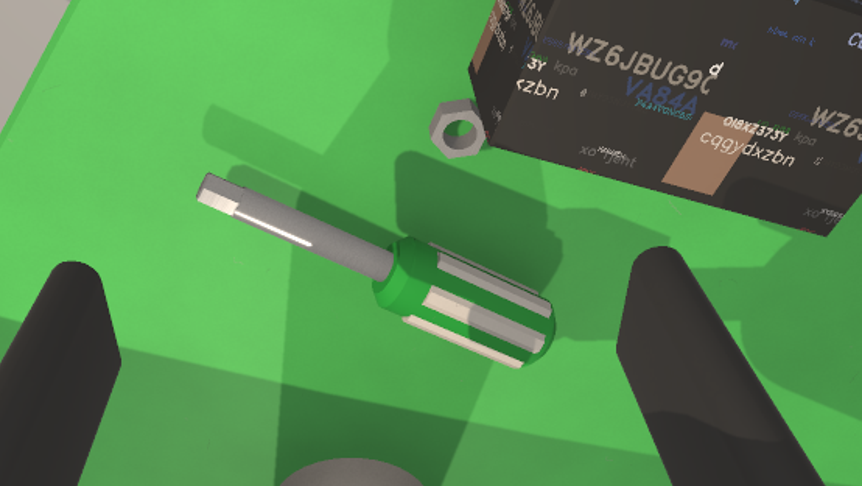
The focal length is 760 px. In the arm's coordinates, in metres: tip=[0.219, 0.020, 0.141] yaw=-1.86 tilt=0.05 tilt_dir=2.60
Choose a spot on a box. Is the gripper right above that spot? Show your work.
Box: pixel (676, 61)
Where the gripper would land: (365, 84)
Offset right in the image ≈ 0.059 m
Offset up in the image ≈ 0.022 m
Image right, in the arm's axes = (cos(yaw), sin(yaw)) = (cos(-1.86), sin(-1.86)) = (-0.285, -0.958)
Image up, in the arm's axes = (-sin(yaw), cos(yaw)) = (0.958, -0.285)
Move = offset right · image right + offset up · image up = 0.059 · (-0.285, -0.958) + 0.022 · (0.958, -0.285) = (0.004, -0.063) m
Target = tip + move = (0.219, 0.020) + (0.004, -0.063) = (0.223, -0.043) m
Length of the move = √(0.004² + (-0.063)²) = 0.063 m
Lined up (within 0.02 m)? 0.063 ≥ 0.02, so no
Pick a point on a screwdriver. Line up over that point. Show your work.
Screwdriver: pixel (411, 279)
Where the gripper would land: (365, 84)
Offset right in the image ≈ 0.011 m
Offset up in the image ≈ -0.047 m
Image right, in the arm's axes = (cos(yaw), sin(yaw)) = (cos(-1.86), sin(-1.86)) = (-0.285, -0.958)
Image up, in the arm's axes = (-sin(yaw), cos(yaw)) = (0.958, -0.285)
Move = offset right · image right + offset up · image up = 0.011 · (-0.285, -0.958) + (-0.047) · (0.958, -0.285) = (-0.048, 0.003) m
Target = tip + move = (0.219, 0.020) + (-0.048, 0.003) = (0.171, 0.023) m
Length of the move = √((-0.048)² + 0.003²) = 0.048 m
Lined up before moving (within 0.02 m)? 0.048 ≥ 0.02, so no
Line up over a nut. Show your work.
Nut: pixel (461, 142)
Where the gripper would land: (365, 84)
Offset right in the image ≈ 0.024 m
Offset up in the image ≈ -0.016 m
Image right, in the arm's axes = (cos(yaw), sin(yaw)) = (cos(-1.86), sin(-1.86)) = (-0.285, -0.958)
Image up, in the arm's axes = (-sin(yaw), cos(yaw)) = (0.958, -0.285)
Move = offset right · image right + offset up · image up = 0.024 · (-0.285, -0.958) + (-0.016) · (0.958, -0.285) = (-0.022, -0.018) m
Target = tip + move = (0.219, 0.020) + (-0.022, -0.018) = (0.197, 0.002) m
Length of the move = √((-0.022)² + (-0.018)²) = 0.028 m
Lined up before moving (within 0.02 m)? 0.028 ≥ 0.02, so no
